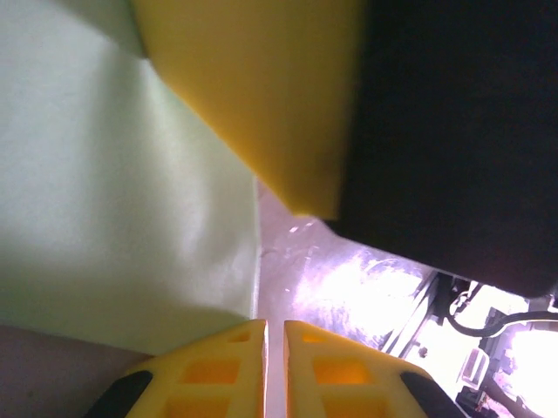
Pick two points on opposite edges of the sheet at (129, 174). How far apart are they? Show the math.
True span ≈ 5.3 cm
Endpoints: (129, 54), (129, 348)
Span in pixels = 348 − 54 = 294 px
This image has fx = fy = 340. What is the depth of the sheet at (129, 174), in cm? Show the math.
Distance = focal length × true span ÷ span in pixels = 340 × 5.3 ÷ 294 = 6.1 cm
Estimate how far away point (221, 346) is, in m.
0.074
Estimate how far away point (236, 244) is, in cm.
8.2
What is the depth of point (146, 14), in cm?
4.6
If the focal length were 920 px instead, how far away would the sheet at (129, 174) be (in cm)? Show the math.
Distance = focal length × true span ÷ span in pixels = 920 × 5.3 ÷ 294 = 16.6 cm
